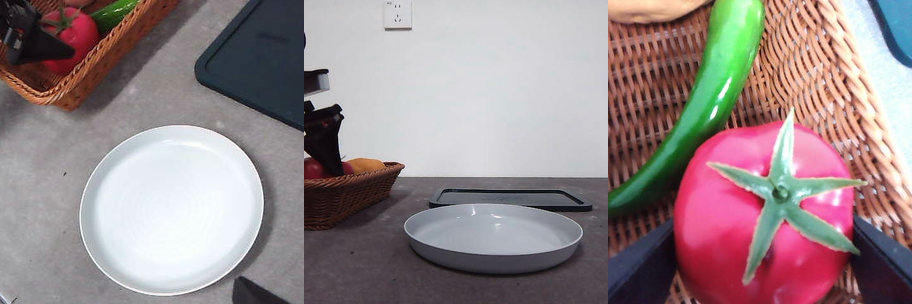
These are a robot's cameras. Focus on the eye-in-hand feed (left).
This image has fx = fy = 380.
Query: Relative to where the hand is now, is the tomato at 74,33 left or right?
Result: For the tomato at 74,33, it's left.
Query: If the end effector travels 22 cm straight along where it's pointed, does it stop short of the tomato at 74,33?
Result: Yes.
